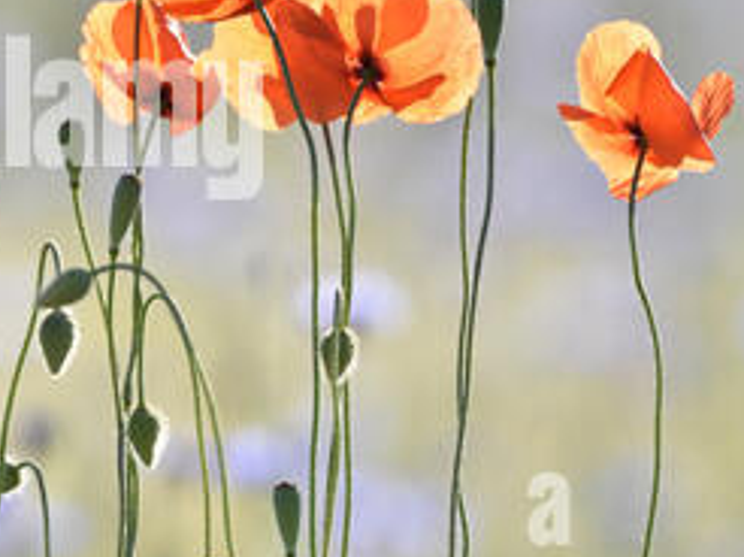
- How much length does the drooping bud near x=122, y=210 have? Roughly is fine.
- 2 cm
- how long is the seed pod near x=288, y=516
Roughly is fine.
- 2 cm
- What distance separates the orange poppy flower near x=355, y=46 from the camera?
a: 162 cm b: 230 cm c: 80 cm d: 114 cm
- c
